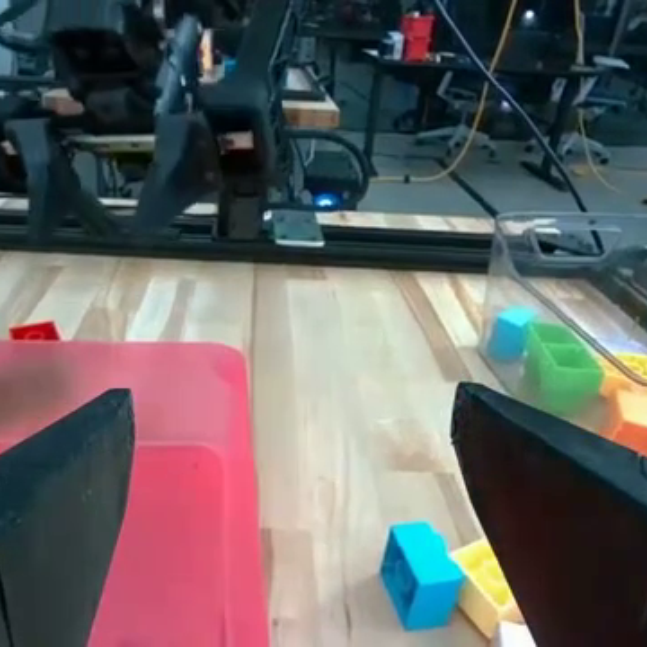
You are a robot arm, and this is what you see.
Q: For a narrow frame that holds only half the photo, right or left, which half should go in so the green brick at (x=563, y=369) is excluded?
A: Left
Q: If the arm on the image's left takes whichever of the two is further left, which does it take, the green brick at (x=563, y=369) or the blue brick at (x=423, y=577)?
A: The blue brick
Q: Sorting the image centre and the blue brick at (x=423, y=577) by x descending, which comes first, the centre or the object?
A: The object
Q: If a horizontal line sweeps up the photo from its bottom edge, which would it touch first, the green brick at (x=563, y=369) or the yellow square plastic brick at (x=487, y=602)?
A: The yellow square plastic brick
Q: If fog creeps into the image from the top edge, which of the yellow square plastic brick at (x=487, y=602) or the green brick at (x=563, y=369) is swallowed first?
A: The green brick
Q: Which side of the yellow square plastic brick at (x=487, y=602) do I nudge, right or left, so it ends up closer to the middle of the image?
A: Right
